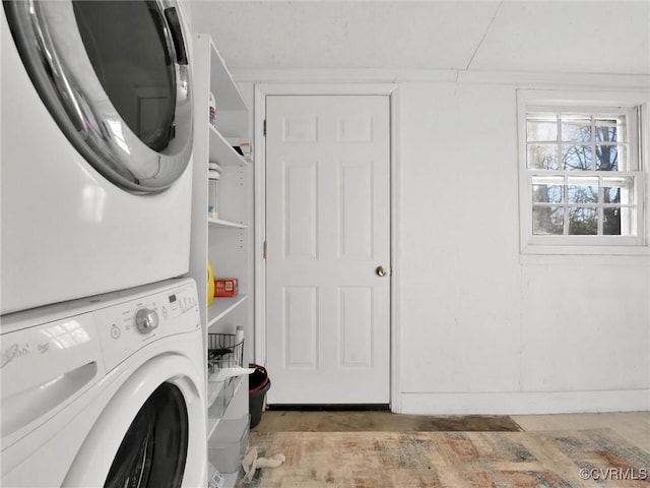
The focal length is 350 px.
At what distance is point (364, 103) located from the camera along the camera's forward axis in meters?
2.29

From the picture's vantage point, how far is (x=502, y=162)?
229 cm

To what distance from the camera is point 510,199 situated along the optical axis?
7.52 feet

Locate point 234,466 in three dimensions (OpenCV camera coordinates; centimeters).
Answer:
(-40, 99, 156)

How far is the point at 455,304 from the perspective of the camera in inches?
90.0

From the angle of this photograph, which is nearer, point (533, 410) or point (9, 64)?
point (9, 64)

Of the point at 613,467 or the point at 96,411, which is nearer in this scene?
the point at 96,411

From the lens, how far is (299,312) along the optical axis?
2279mm

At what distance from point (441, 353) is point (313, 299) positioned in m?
0.90

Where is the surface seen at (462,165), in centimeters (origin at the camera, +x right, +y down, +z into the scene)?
(90, -51, 229)

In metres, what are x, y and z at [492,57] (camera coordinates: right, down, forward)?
(1.01, -1.13, 2.12)

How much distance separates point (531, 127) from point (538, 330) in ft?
4.49

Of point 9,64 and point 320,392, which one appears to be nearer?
point 9,64

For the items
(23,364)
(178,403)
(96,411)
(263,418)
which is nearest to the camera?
(23,364)

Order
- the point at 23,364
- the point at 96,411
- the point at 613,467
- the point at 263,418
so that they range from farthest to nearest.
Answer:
the point at 263,418 > the point at 613,467 > the point at 96,411 > the point at 23,364

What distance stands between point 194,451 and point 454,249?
74.7 inches

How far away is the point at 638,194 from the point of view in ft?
7.85

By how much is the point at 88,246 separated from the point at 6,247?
140 millimetres

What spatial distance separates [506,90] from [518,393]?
197cm

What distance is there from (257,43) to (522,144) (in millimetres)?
1768

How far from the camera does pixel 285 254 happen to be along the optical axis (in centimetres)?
229

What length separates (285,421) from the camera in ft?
6.96

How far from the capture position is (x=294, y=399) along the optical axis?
2.27 m
